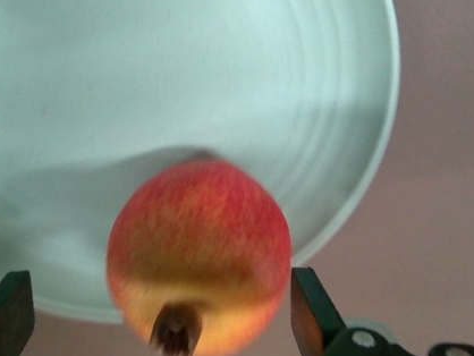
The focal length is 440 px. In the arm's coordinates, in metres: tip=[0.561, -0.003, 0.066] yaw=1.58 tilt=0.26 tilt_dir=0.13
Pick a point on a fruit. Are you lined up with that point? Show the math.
Fruit: pixel (200, 254)
Going straight down, the gripper lands at: (162, 279)
Error right in the image: about 0.014 m
Error up in the image: about 0.015 m
Image right, in the arm's axes = (cos(yaw), sin(yaw)) = (cos(1.58), sin(1.58)) = (-0.009, 1.000)
Image up, in the arm's axes = (-sin(yaw), cos(yaw)) = (-1.000, -0.009)
Move = error right * image right + error up * image up = 0.014 * (-0.009, 1.000) + 0.015 * (-1.000, -0.009) = (-0.015, 0.014) m
Goal = tip + move = (0.561, -0.003) + (-0.015, 0.014) = (0.546, 0.011) m
Distance to move = sqrt((-0.015)^2 + 0.014^2) = 0.021 m
Lined up (within 0.02 m)? 0.021 >= 0.02, so no
